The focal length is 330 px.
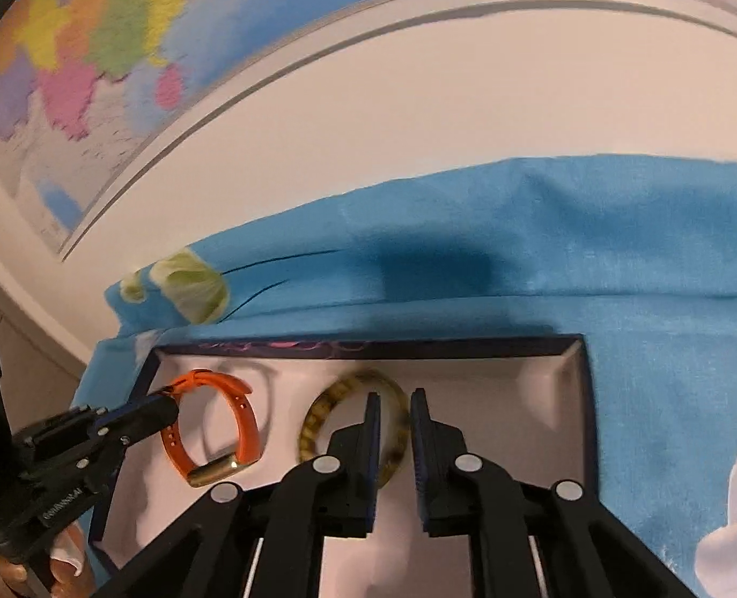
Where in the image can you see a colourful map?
[94, 46]

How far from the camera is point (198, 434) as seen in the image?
18.9 cm

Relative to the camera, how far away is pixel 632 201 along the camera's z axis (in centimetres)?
13.6

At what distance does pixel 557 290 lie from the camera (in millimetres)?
176

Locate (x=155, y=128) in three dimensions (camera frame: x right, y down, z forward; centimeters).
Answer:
(-16.9, -13.7, 19.4)

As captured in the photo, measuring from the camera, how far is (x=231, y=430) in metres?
0.181

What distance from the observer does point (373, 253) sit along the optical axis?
21.3 cm

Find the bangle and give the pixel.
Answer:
(325, 405)

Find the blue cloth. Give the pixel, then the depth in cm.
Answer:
(657,282), 13.5 cm

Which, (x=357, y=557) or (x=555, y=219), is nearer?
(x=357, y=557)

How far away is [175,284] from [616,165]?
0.397 meters

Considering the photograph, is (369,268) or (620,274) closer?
(620,274)

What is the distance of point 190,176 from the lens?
9.03 inches

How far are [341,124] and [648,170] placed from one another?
0.604 feet

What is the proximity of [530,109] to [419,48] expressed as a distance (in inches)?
2.64

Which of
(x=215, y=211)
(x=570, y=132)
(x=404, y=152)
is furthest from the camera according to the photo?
(x=215, y=211)

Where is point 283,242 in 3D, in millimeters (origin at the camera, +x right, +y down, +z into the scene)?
(-63, -42, 237)

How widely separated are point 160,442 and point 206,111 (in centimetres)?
24.4

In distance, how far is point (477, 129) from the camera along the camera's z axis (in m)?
0.161

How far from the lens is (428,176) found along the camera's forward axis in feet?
0.616
